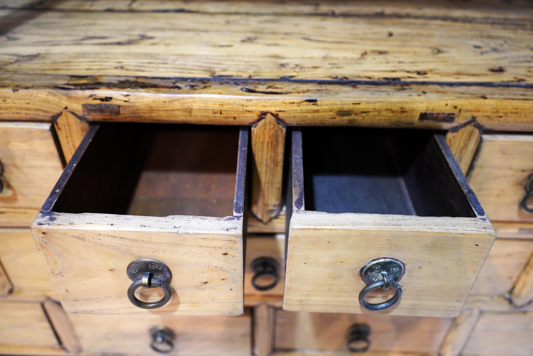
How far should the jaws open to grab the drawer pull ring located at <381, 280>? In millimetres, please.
Best guess: 42 millimetres.

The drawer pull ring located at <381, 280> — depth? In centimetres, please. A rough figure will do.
Approximately 50 centimetres.

